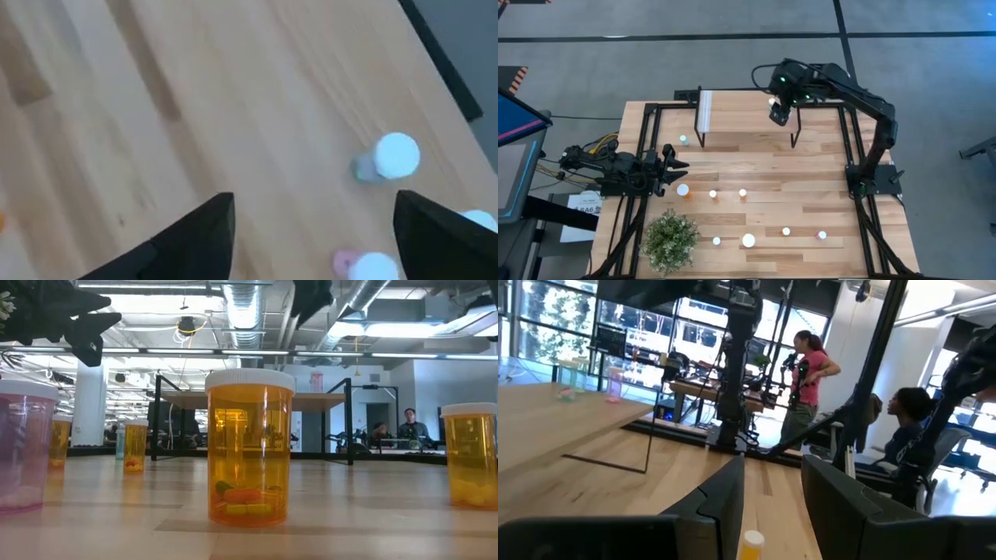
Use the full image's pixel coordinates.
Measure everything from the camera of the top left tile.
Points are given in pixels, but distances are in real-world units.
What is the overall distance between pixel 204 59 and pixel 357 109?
0.399 ft

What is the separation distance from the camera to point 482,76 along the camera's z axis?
1.357 m

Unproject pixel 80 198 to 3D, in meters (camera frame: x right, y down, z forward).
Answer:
(-0.174, 0.061, 0.410)

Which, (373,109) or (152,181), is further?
(152,181)

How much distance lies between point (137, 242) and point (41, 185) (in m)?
0.116

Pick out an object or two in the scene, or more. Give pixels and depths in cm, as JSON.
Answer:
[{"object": "pink bottle", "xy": [367, 275], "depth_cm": 20.3}]

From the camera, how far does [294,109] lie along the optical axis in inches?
11.19

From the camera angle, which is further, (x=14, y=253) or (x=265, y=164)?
(x=14, y=253)

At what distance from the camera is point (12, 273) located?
0.394m

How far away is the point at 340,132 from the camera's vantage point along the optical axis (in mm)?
282

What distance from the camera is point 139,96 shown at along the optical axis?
0.435m

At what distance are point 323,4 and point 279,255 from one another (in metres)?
0.197

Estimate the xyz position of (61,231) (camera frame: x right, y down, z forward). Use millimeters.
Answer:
(-190, 93, 404)

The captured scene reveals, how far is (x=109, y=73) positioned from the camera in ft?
1.440

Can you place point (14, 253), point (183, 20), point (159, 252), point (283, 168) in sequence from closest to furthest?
1. point (159, 252)
2. point (283, 168)
3. point (183, 20)
4. point (14, 253)

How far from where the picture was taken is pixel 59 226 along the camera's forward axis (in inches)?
15.91

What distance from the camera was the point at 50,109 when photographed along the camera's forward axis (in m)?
0.429

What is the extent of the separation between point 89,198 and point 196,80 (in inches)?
8.13
